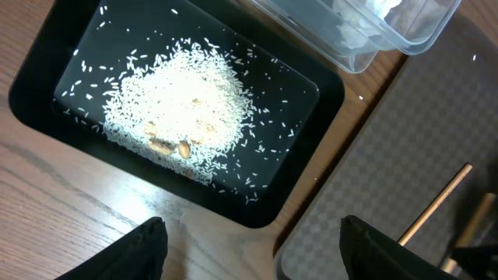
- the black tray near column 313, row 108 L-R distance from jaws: 7.5 cm right
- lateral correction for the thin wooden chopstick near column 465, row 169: right
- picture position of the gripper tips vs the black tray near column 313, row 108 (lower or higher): lower
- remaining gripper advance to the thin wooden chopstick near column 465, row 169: 23.1 cm
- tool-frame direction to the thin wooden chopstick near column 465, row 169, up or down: down
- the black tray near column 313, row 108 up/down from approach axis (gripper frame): 2.6 cm down
